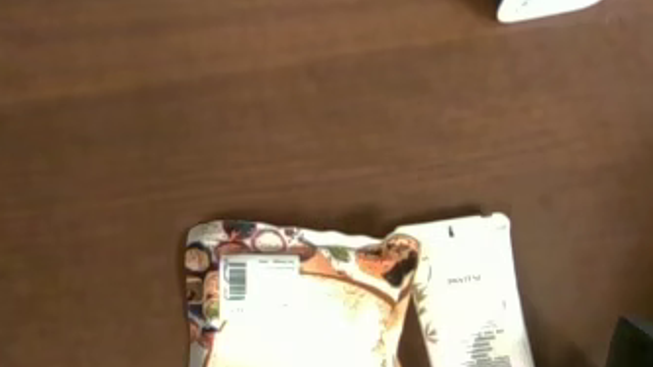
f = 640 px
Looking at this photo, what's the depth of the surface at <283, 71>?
17.8 inches
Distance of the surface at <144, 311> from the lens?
16.1 inches
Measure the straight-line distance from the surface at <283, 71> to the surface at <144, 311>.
7.4 inches
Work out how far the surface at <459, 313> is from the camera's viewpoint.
16.0 inches
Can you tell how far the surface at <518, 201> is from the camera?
17.8 inches
